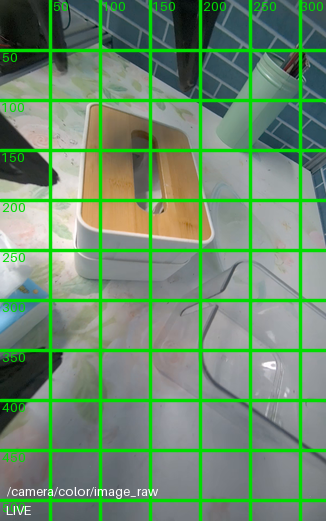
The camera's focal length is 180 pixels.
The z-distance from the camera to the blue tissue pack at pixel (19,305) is 5.5 inches.
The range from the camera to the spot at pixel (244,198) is 16.7 inches.
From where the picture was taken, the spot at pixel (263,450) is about 8.6 inches away.
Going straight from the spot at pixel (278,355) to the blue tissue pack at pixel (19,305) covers 12.7 inches.
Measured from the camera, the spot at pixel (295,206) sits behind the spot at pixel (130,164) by 12.3 inches.
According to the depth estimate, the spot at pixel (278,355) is 11.0 inches from the camera.
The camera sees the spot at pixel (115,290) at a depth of 9.3 inches.
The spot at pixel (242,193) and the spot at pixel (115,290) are 14.4 inches apart.
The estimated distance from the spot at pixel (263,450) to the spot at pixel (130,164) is 14.0 inches.
